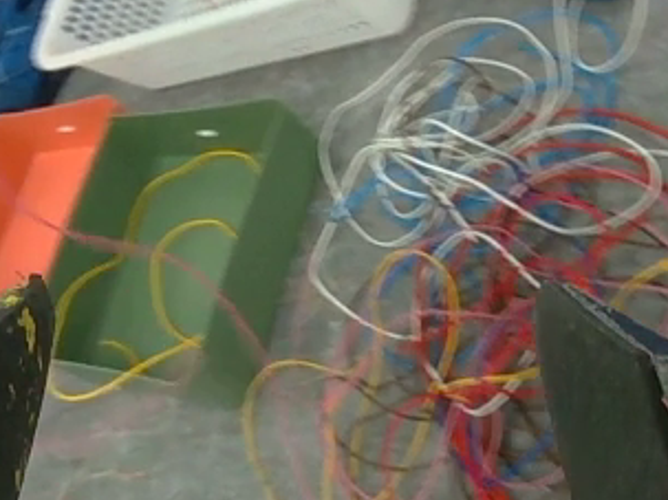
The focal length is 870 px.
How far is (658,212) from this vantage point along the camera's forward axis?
456mm

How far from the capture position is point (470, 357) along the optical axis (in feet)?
1.578

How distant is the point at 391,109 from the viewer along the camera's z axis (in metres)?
0.593

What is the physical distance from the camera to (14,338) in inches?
5.17

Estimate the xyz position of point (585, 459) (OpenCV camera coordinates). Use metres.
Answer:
(0.036, 0.030, 0.129)

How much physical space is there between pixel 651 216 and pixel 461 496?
0.176 metres

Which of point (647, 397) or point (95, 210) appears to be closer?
point (647, 397)

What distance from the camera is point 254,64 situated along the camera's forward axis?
69.1cm

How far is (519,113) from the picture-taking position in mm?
529

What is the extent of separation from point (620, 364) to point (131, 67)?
0.641 meters

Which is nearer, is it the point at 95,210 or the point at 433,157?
the point at 433,157

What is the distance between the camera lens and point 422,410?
19.22 inches

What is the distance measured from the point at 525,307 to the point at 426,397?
2.91 inches

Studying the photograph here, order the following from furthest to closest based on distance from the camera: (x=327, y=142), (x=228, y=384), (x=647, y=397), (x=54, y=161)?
(x=54, y=161)
(x=327, y=142)
(x=228, y=384)
(x=647, y=397)

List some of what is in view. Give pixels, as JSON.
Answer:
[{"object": "cables", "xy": [521, 289]}]

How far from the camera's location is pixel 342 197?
585 millimetres

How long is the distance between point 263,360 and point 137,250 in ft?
0.582

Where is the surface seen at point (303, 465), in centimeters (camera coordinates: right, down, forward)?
(-1.8, 12.7, 51.9)
